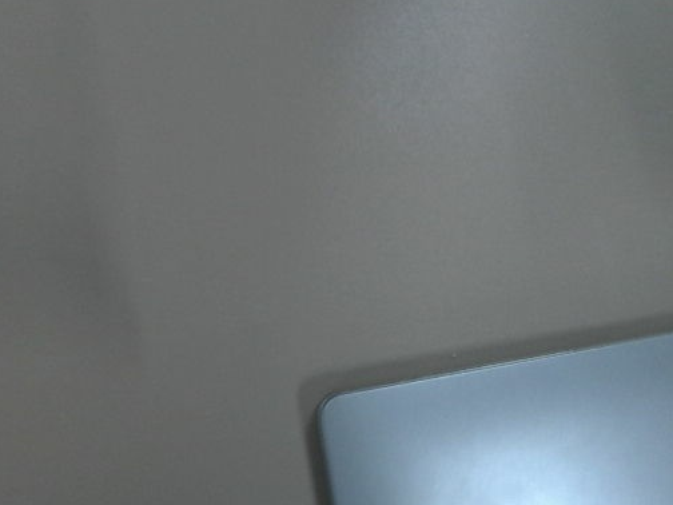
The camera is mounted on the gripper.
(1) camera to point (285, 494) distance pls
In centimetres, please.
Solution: 26.2 cm
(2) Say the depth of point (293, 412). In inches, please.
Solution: 10.4 in
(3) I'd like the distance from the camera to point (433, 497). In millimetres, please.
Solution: 264 mm
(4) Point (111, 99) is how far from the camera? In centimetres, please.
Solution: 26.3 cm
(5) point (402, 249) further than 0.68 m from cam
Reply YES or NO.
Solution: NO
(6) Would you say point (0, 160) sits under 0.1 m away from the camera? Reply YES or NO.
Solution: NO
